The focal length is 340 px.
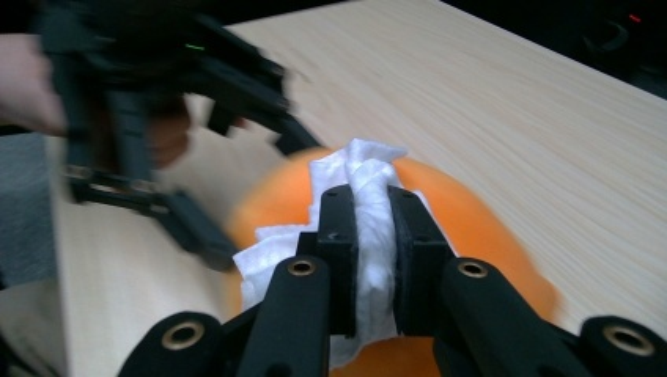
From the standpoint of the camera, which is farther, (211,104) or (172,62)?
(211,104)

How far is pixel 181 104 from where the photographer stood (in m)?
0.200

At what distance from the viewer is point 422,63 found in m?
0.440

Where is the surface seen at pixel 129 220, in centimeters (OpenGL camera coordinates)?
(-15.2, -2.4, -25.5)

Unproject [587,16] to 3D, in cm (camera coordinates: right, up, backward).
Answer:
(93.1, 63.0, -124.3)

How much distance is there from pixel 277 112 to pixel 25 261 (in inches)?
48.38

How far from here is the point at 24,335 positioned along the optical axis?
27.5 centimetres

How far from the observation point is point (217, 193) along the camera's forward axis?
0.908 feet

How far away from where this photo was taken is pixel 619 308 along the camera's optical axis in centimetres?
21.6

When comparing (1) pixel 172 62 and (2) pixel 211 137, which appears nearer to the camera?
(1) pixel 172 62

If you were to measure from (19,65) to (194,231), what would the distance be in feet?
0.493

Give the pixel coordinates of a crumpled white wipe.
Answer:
(357, 165)

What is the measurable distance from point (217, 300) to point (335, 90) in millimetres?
263

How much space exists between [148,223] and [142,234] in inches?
0.42

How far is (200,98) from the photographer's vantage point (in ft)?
1.228

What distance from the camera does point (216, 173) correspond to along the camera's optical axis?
293mm

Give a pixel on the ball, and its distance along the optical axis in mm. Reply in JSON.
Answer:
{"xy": [463, 228], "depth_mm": 116}

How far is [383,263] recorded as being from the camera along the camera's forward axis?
8.1 centimetres

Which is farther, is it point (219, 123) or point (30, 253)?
point (30, 253)
